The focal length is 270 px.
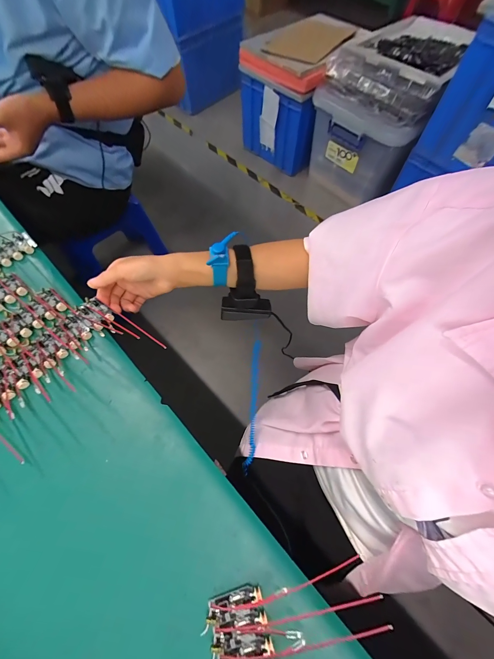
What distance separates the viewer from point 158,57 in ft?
1.631

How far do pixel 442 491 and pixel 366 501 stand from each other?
0.167 metres

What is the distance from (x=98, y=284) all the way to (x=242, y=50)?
1.624 meters

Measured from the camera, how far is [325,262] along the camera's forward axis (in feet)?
0.930

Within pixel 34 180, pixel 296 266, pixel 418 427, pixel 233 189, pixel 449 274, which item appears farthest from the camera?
pixel 233 189

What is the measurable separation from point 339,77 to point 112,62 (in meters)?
1.102

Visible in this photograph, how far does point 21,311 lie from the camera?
0.331 meters

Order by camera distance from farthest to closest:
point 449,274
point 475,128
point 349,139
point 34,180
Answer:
1. point 349,139
2. point 475,128
3. point 34,180
4. point 449,274

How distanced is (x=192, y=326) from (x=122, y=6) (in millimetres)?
885

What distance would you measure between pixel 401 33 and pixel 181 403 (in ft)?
6.207

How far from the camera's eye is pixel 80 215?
2.378 ft

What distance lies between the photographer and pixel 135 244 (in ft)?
4.010

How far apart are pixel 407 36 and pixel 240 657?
6.578 ft

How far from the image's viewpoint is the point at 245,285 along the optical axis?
0.356 meters

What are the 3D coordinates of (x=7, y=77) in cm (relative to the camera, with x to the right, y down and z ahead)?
(-44.9, -47.2, 50.1)

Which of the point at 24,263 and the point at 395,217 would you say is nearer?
the point at 395,217

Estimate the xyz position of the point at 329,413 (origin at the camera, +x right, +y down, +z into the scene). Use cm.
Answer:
(11.5, 11.7, 37.4)

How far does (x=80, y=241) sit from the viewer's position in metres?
0.783

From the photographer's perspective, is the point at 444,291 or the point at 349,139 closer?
the point at 444,291

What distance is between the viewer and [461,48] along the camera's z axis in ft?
3.828

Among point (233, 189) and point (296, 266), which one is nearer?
point (296, 266)

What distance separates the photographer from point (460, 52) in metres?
1.151

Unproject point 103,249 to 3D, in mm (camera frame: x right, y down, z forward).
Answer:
(-666, -371, 1243)
